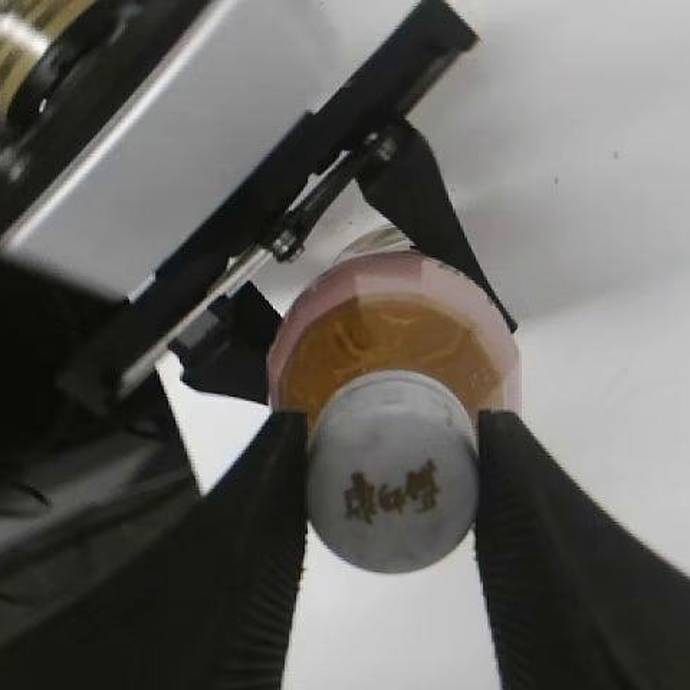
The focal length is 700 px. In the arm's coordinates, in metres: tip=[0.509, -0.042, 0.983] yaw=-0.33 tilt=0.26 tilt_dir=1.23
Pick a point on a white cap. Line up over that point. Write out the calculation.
White cap: pixel (391, 489)
Spot straight below the gripper: (394, 466)
Error right in the picture: about 0.000 m
Error up in the picture: about 0.001 m
Picture right, in the arm's axes = (cos(yaw), sin(yaw)) = (cos(-0.33), sin(-0.33)) = (0.946, -0.324)
Picture up, in the arm's axes = (-sin(yaw), cos(yaw)) = (0.324, 0.946)
Move = error right * picture right + error up * picture up = 0.000 * (0.946, -0.324) + 0.001 * (0.324, 0.946) = (0.000, 0.001) m
Target = tip + move = (0.509, -0.042) + (0.000, 0.001) = (0.509, -0.041) m
Length of the move = sqrt(0.000^2 + 0.001^2) = 0.001 m
Lined up before the move (within 0.02 m)? 0.001 < 0.02, so yes
